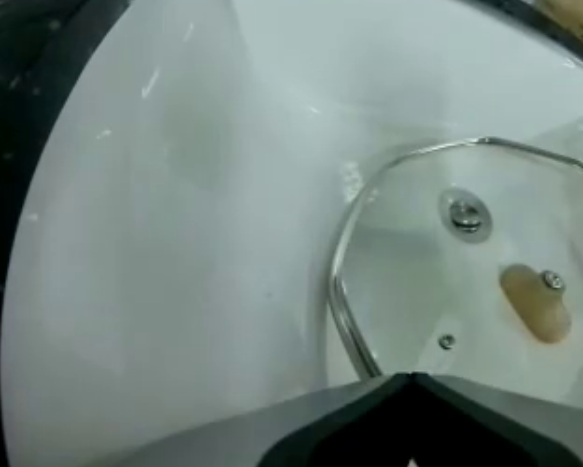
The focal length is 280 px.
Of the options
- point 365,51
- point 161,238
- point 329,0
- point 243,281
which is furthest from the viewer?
point 365,51

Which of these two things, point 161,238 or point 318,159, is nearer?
point 161,238

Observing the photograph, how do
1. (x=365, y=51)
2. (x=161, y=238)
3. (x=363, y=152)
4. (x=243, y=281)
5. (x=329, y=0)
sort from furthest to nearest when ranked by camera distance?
(x=363, y=152)
(x=365, y=51)
(x=329, y=0)
(x=243, y=281)
(x=161, y=238)

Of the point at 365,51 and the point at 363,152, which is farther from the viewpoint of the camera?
the point at 363,152

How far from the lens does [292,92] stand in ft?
0.645

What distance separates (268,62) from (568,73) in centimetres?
25.3

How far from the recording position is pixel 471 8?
0.430 feet

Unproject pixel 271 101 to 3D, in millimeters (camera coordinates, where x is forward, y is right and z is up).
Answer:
(184, -16, 86)

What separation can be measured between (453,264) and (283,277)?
0.137m

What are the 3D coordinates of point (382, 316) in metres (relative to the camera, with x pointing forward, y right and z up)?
(0.155, 0.050, -0.049)

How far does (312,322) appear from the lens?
13.6 cm

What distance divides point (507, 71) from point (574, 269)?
19.6cm

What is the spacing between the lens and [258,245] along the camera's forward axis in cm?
13.4

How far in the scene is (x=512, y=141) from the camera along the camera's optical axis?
22.1 cm

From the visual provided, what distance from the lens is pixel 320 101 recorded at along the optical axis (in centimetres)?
20.6

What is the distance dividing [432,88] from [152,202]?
206mm

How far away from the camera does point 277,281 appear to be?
0.133 m

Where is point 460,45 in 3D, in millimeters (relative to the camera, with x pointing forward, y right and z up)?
(155, 109, 140)

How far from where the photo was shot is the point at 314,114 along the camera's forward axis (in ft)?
0.685

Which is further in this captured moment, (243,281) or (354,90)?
(354,90)

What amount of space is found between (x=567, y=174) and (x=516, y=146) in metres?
0.072

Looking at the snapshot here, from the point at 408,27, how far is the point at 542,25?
0.102 m

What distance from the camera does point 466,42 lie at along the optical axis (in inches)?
5.99
